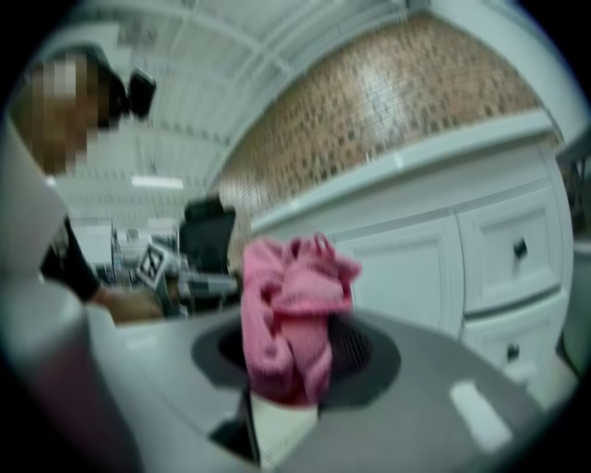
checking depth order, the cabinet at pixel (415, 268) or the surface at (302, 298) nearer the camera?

surface at (302, 298)

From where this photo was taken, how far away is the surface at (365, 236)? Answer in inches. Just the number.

12.8

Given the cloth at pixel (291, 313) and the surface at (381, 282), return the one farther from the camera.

surface at (381, 282)

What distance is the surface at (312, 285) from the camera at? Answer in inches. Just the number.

3.3

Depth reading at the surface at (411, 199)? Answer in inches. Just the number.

9.9

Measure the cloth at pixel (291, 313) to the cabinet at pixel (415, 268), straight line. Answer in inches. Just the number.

12.3

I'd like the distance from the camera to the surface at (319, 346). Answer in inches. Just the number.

3.0

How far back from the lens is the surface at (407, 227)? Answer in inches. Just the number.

10.2

